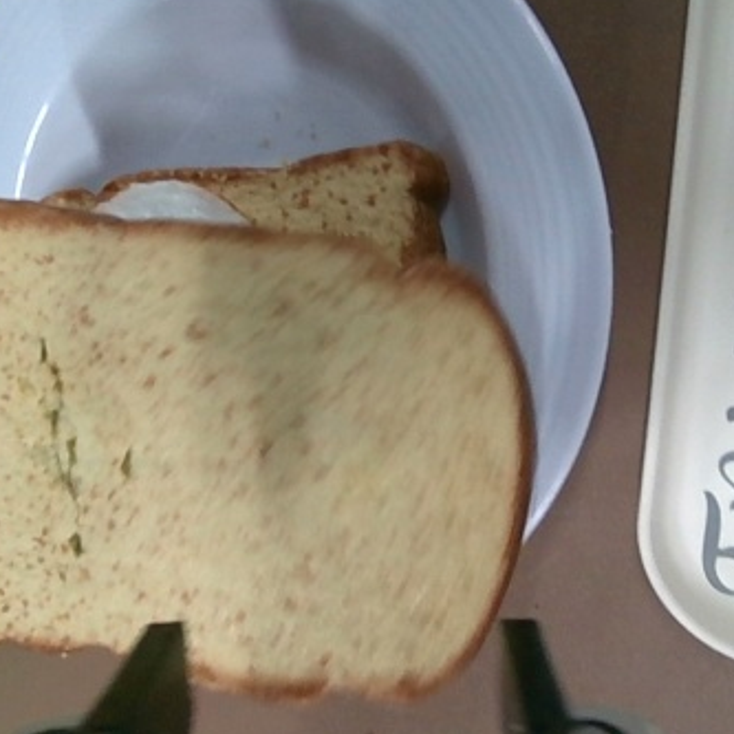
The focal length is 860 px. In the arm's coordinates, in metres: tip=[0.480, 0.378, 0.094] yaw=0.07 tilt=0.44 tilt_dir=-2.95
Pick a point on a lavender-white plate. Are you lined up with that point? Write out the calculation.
Lavender-white plate: pixel (305, 12)
Spot straight below the gripper: (405, 591)
Error right in the image ≈ -0.046 m
Error up in the image ≈ 0.136 m
Image right, in the arm's axes = (cos(yaw), sin(yaw)) = (cos(0.07), sin(0.07)) = (0.998, 0.070)
Image up, in the arm's axes = (-sin(yaw), cos(yaw)) = (-0.070, 0.998)
Move = error right × image right + error up × image up = -0.046 × (0.998, 0.070) + 0.136 × (-0.070, 0.998) = (-0.055, 0.133) m
Goal = tip + move = (0.480, 0.378) + (-0.055, 0.133) = (0.425, 0.511) m
Length of the move = √((-0.055)² + 0.133²) = 0.144 m
Lined up (within 0.02 m)? 0.144 ≥ 0.02, so no
